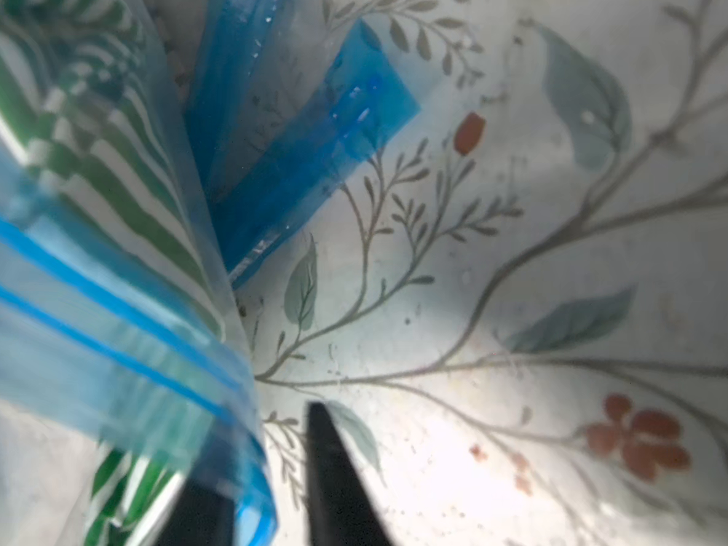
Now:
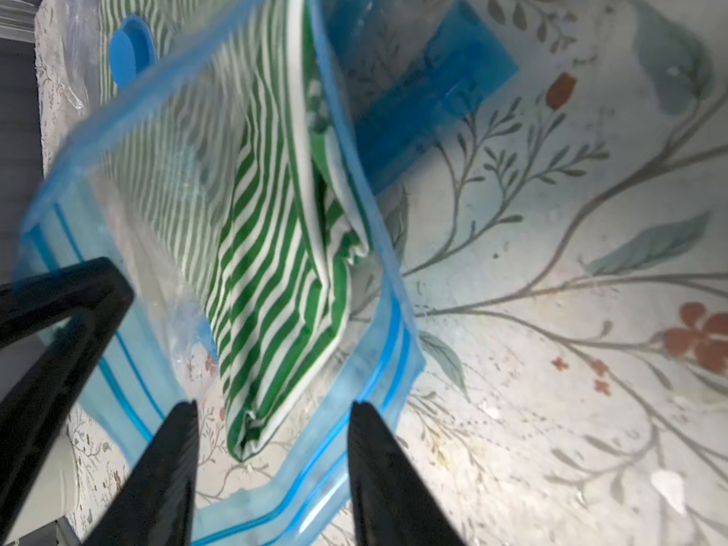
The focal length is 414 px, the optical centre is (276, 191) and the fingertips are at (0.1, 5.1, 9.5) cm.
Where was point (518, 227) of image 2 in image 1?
[429, 290]
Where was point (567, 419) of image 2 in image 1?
[487, 518]
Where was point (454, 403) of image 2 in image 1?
[371, 486]
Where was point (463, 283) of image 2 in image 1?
[375, 349]
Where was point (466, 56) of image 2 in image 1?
[369, 87]
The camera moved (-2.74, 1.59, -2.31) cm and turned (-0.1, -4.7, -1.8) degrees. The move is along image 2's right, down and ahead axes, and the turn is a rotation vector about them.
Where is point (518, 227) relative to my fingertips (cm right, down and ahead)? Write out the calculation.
In image 1: (429, 290)
Lens distortion: small
Corrected for the turn = (429, 290) rotated by (0.1, 4.7, 1.8) degrees = (465, 298)
Parallax in y = 298 - 227 = 71 px
Pixels from centre = 298 - 191 = 107 px
Depth = (focal length * move down - pixels from centre * move ahead) / parallax = (414 * 1.59 - 107 * (-2.31)) / 71 = (658.26 - (-247.17)) / 71 = 905.43 / 71 = 12.8 cm
Right of the camera = (x - centre x) * depth / focal length = (518 - 276) * 12.8 / 414 = 7.5 cm
Down from the camera = (y - centre y) * depth / focal length = (227 - 191) * 12.8 / 414 = 1.1 cm
From the fingertips = (right, down, depth) - fingertips = (7.5, 1.1, 12.8) - (0.1, 5.1, 9.5) = (7.4, -4.0, 3.3) cm
Is that point where the fingertips would close? no
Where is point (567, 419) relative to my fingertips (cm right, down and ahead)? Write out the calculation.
In image 1: (487, 518)
Lens distortion: small
Corrected for the turn = (487, 518) rotated by (0.1, 4.7, 1.8) degrees = (520, 539)
Parallax in y = 539 - 419 = 120 px
Pixels from centre = 539 - 191 = 348 px
Depth = (focal length * move down - pixels from centre * move ahead) / parallax = (414 * 1.59 - 348 * (-2.31)) / 120 = (658.26 - (-803.88)) / 120 = 1462.14 / 120 = 12.2 cm
Right of the camera: about 8.6 cm
Down from the camera: about 6.3 cm
From the fingertips = (right, down, depth) - fingertips = (8.6, 6.3, 12.2) - (0.1, 5.1, 9.5) = (8.5, 1.2, 2.7) cm
Is that point where the fingertips would close? no
